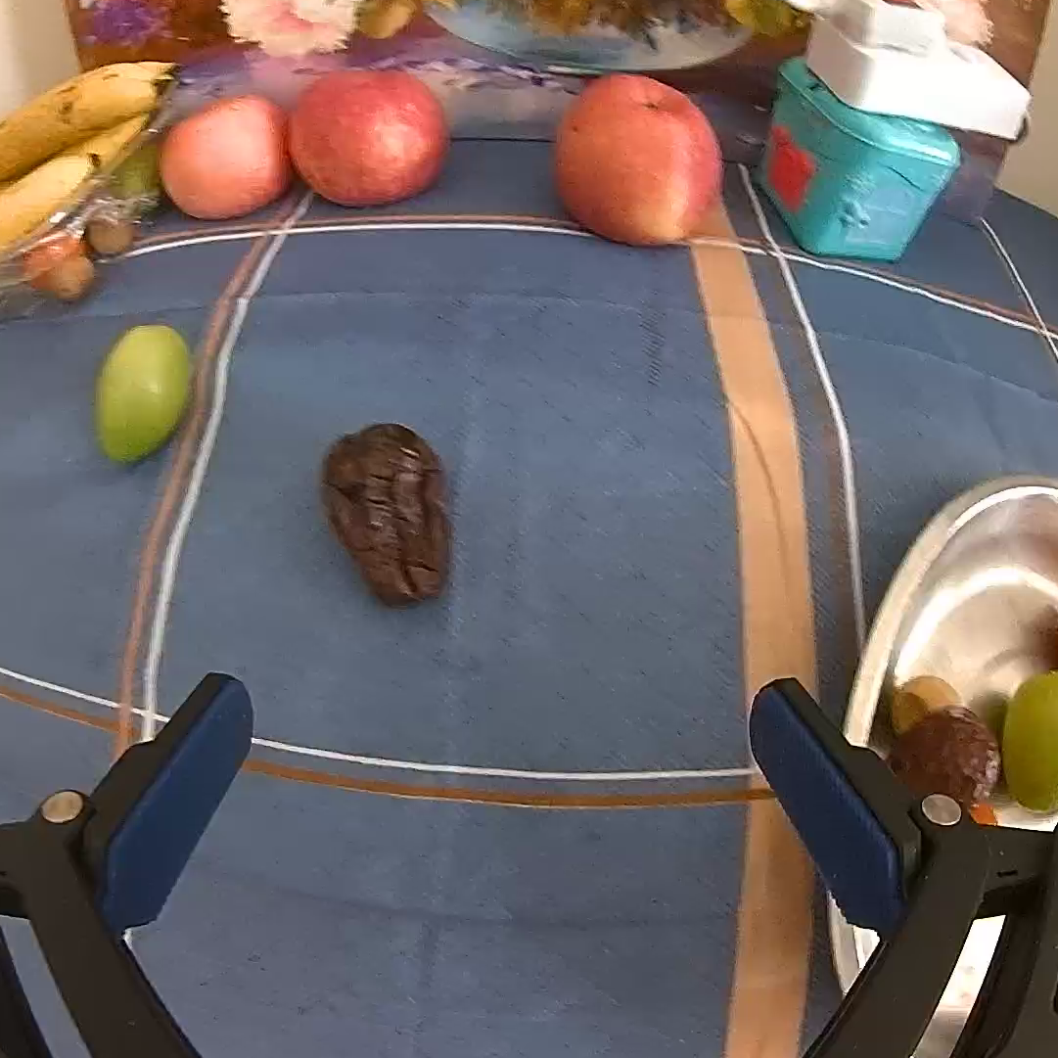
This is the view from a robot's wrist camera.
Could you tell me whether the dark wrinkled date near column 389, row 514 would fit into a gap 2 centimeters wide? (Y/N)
N
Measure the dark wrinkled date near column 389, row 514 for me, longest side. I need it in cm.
5.4 centimeters.
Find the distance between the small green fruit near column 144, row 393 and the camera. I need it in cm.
The small green fruit near column 144, row 393 sits about 19.0 centimeters away.
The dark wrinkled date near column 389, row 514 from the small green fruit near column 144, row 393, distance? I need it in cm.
The distance is about 10.8 centimeters.
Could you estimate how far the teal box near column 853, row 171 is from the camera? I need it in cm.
Somewhere near 20.3 centimeters.
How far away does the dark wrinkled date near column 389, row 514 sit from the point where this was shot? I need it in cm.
The camera is 17.1 centimeters from the dark wrinkled date near column 389, row 514.
